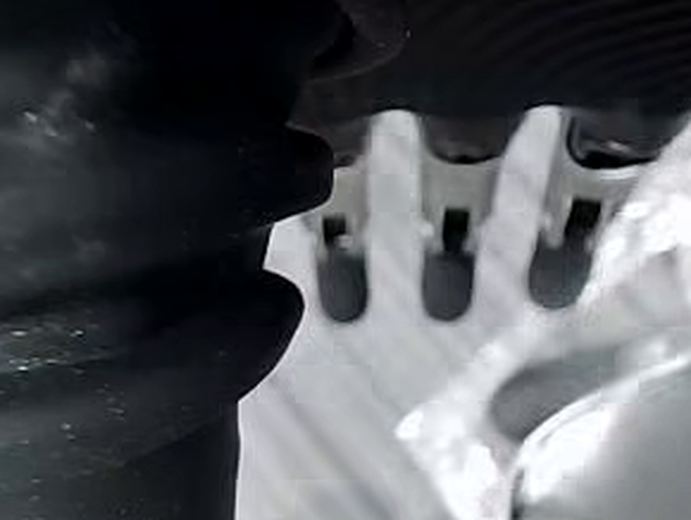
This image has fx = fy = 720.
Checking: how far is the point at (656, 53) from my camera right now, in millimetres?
86
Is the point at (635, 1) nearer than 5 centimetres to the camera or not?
no
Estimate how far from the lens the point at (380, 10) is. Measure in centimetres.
6.6
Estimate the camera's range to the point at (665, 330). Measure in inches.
20.8
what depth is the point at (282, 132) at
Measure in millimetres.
64
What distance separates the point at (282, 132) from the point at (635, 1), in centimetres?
3.9
